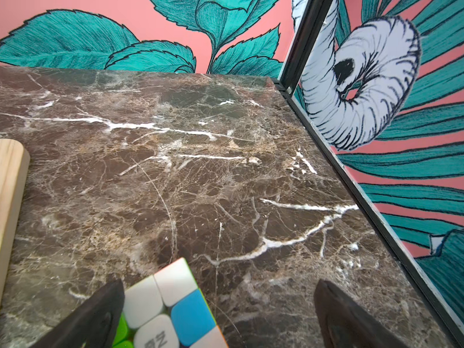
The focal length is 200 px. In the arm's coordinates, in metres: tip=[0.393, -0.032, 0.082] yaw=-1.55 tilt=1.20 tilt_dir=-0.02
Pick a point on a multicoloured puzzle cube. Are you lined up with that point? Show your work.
Multicoloured puzzle cube: pixel (173, 301)
Spot straight below the gripper: (206, 316)
Offset right in the picture ≈ -0.021 m
Offset up in the picture ≈ -0.003 m
Picture right, in the arm's axes = (cos(yaw), sin(yaw)) = (cos(-1.55), sin(-1.55)) = (0.021, -1.000)
Picture up, in the arm's axes = (-sin(yaw), cos(yaw)) = (1.000, 0.021)
Move = offset right × picture right + offset up × picture up = -0.021 × (0.021, -1.000) + (-0.003) × (1.000, 0.021) = (-0.003, 0.021) m
Goal = tip + move = (0.393, -0.032) + (-0.003, 0.021) = (0.390, -0.011) m
Length of the move = √((-0.003)² + 0.021²) = 0.021 m
Lined up (within 0.02 m)? 0.021 ≥ 0.02, so no
